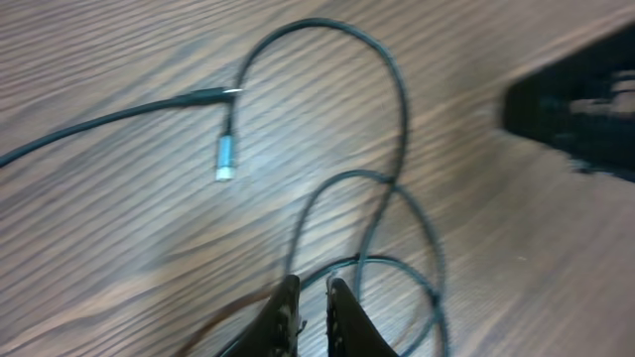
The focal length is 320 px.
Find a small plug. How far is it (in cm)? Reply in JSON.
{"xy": [225, 169], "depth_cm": 21.1}
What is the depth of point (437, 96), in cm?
25.9
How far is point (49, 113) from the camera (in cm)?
19.4
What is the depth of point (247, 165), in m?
0.218
